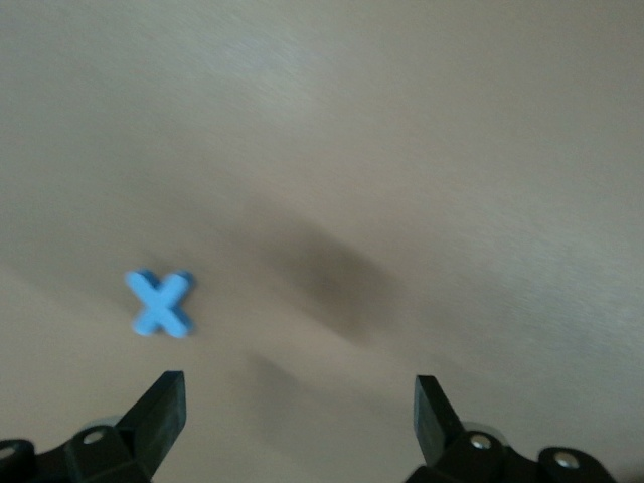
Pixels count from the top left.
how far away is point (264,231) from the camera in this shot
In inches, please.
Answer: The camera is 7.1 in from point (264,231).
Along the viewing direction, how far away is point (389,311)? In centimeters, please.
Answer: Looks like 18.5 cm.
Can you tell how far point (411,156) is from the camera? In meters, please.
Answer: It's roughly 0.170 m from the lens.
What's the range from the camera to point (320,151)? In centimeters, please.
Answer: Around 17.3 cm.
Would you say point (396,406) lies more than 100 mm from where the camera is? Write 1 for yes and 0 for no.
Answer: 1
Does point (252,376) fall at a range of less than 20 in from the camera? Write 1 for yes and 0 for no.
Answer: 1
